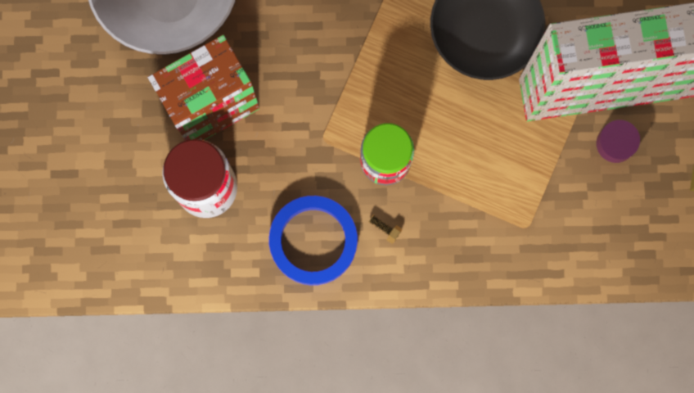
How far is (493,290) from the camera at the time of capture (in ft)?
5.65

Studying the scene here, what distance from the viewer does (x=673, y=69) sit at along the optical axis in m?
1.55

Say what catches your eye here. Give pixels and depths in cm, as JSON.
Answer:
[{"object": "bowl", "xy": [487, 35], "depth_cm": 175.5}, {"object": "jar", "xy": [386, 154], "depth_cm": 164.3}]

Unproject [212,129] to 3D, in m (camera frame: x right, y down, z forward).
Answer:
(-0.159, -0.079, 1.715)

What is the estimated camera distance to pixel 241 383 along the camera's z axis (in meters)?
2.46

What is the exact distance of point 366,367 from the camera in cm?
246.7

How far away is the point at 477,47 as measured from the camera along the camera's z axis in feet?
5.75

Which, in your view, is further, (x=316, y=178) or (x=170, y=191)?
(x=316, y=178)

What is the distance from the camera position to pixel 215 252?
172.9cm

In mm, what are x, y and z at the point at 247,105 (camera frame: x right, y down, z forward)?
(-116, -106, 1694)

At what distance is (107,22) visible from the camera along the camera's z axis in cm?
171.6

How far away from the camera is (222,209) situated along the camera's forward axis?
1702 millimetres

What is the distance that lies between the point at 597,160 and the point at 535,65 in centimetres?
18.8

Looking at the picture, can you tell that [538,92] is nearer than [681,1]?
Yes

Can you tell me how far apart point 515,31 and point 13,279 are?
26.34 inches

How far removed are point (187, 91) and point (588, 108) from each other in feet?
1.56

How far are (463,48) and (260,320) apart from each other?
0.87 meters
